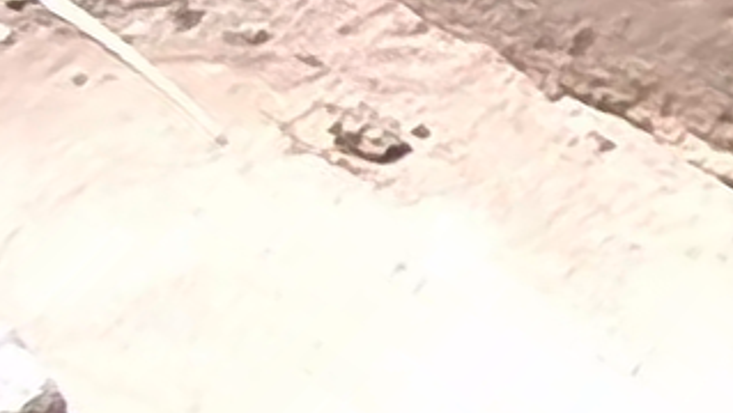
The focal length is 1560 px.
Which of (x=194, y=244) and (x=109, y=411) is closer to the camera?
(x=109, y=411)

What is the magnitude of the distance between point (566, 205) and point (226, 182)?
227 millimetres

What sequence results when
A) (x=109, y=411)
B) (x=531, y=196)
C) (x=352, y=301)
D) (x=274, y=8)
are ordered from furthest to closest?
(x=274, y=8), (x=531, y=196), (x=352, y=301), (x=109, y=411)

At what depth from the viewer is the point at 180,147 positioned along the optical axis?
1087mm

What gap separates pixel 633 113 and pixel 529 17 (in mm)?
113

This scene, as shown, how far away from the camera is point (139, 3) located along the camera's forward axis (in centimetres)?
126.6

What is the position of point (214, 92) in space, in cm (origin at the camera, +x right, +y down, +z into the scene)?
(-11.2, -8.4, 114.8)

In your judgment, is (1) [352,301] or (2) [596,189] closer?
(1) [352,301]

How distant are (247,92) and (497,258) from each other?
26.4 centimetres

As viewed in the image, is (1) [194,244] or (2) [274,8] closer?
(1) [194,244]

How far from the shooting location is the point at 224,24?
1.225m

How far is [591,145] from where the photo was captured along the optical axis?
1.075 metres

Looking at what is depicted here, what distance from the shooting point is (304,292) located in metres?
0.942

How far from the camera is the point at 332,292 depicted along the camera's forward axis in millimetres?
943

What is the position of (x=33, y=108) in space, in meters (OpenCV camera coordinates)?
(-0.242, -0.071, 1.134)

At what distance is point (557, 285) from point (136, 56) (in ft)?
1.366

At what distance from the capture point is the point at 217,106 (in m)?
1.131

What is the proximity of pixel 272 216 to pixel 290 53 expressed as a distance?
0.227m

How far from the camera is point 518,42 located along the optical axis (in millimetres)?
1147

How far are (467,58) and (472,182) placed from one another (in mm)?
150

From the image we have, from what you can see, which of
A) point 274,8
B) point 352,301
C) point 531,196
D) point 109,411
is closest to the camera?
point 109,411

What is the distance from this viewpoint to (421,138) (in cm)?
109.4

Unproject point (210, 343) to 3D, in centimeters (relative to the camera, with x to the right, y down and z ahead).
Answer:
(-9.0, 7.9, 90.7)
